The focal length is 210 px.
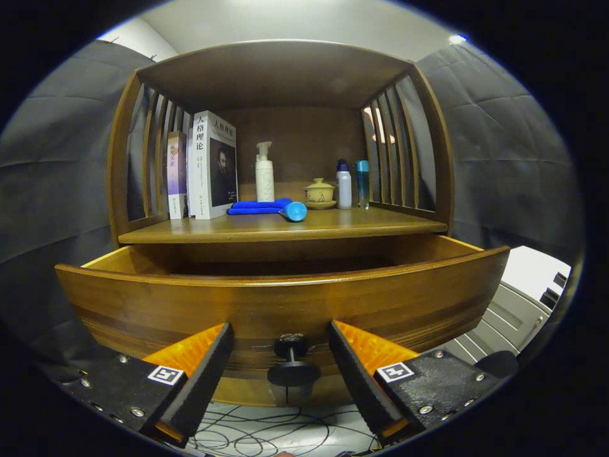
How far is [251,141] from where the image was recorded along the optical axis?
1.816 feet

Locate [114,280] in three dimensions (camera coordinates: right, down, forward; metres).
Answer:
(-0.155, 0.049, 0.112)

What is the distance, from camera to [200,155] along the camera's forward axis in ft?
1.159

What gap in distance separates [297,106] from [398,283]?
631 millimetres

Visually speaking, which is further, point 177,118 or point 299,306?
point 177,118

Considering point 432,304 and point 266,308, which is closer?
point 266,308

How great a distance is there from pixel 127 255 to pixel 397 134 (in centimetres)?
58.1

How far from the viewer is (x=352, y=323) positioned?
0.467 feet

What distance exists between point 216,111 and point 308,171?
370mm

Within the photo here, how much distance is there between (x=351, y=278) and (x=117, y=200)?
13.74 inches

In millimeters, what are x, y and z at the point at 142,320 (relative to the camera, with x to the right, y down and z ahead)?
(-136, 91, 120)

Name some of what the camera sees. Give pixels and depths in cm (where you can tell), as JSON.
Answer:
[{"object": "countertop", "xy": [373, 223]}, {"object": "folded blue cloth", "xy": [254, 204], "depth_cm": 44.9}, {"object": "white pump bottle", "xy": [264, 174], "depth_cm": 47.6}, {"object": "saucer", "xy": [321, 205], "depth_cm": 48.7}, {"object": "dark round knob", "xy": [294, 367], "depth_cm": 10.1}]

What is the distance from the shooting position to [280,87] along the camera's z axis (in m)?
0.406

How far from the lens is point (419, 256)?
0.325 meters

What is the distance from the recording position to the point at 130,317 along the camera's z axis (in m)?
0.118

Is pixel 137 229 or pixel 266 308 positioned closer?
pixel 266 308

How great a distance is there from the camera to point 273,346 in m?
0.137

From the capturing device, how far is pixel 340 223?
30.5 centimetres
